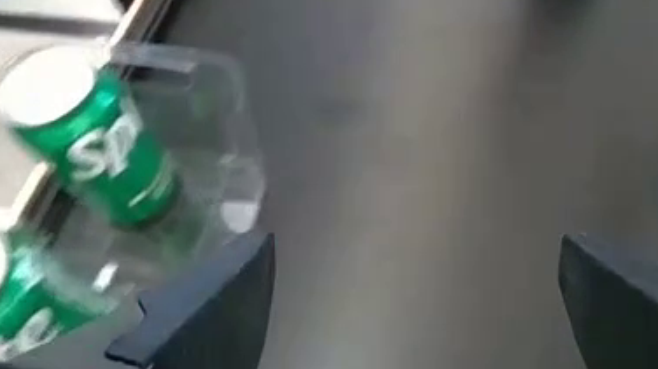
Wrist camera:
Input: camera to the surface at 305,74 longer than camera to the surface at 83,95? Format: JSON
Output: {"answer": true}
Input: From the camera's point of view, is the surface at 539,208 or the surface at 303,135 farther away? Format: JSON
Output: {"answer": "surface at 303,135"}
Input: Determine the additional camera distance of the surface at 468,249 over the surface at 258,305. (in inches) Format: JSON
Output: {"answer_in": 11.3}
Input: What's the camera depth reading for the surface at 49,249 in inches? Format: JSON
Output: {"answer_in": 17.0}
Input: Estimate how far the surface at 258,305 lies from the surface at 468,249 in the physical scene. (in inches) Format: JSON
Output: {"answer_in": 12.1}
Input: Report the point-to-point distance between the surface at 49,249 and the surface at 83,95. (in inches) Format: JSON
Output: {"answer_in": 6.1}
